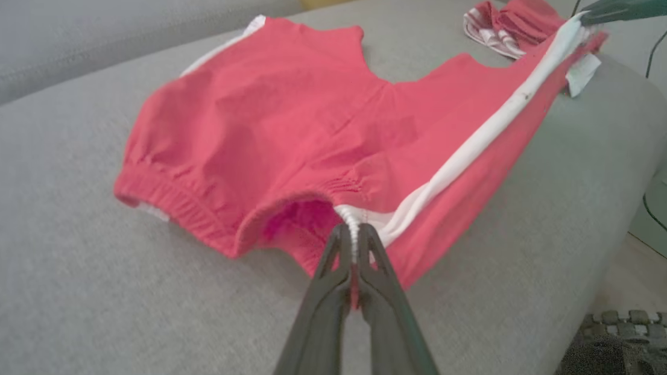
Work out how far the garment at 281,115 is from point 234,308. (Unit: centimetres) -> 15.7cm.
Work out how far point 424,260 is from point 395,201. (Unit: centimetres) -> 2.8cm.
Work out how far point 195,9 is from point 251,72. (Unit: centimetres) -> 31.6cm.
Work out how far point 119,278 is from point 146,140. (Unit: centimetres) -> 8.4cm.
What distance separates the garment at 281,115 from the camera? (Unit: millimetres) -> 255mm.
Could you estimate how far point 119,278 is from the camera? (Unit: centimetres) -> 17.4cm.
